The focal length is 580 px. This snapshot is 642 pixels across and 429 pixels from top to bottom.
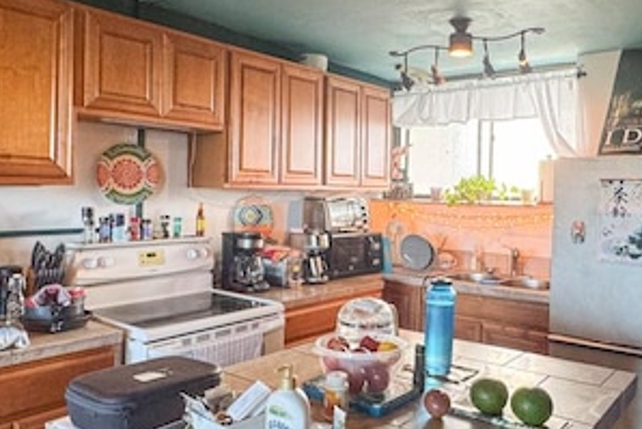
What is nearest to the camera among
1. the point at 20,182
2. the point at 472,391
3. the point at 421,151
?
the point at 472,391

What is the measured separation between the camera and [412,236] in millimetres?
4465

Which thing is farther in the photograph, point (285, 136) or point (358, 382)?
point (285, 136)

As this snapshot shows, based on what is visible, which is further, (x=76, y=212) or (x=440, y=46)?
(x=440, y=46)

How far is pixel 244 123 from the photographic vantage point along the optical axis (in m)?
3.37

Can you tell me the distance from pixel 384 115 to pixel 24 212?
97.2 inches

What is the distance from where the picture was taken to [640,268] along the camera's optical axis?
281 centimetres

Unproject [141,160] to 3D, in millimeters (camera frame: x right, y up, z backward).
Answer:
(-950, 281, -3274)

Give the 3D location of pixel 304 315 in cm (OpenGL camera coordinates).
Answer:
(-8, -59, -335)

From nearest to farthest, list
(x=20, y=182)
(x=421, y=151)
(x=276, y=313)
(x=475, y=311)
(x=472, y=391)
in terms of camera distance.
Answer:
1. (x=472, y=391)
2. (x=20, y=182)
3. (x=276, y=313)
4. (x=475, y=311)
5. (x=421, y=151)

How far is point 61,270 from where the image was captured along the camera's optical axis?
282cm

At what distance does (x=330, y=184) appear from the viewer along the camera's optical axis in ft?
12.8

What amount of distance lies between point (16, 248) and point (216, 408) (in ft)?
6.73

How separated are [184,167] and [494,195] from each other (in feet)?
7.23

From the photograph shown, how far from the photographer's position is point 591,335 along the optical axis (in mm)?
2963

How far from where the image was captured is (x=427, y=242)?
437 cm

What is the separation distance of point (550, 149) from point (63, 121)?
3.02 m

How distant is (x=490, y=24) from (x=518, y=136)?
48.7 inches

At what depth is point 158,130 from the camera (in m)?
3.39

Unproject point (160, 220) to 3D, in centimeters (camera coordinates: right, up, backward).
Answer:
(-88, -5, -339)

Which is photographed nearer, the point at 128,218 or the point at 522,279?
the point at 128,218

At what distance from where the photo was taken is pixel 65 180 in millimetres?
2653

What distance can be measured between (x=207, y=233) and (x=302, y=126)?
0.89m
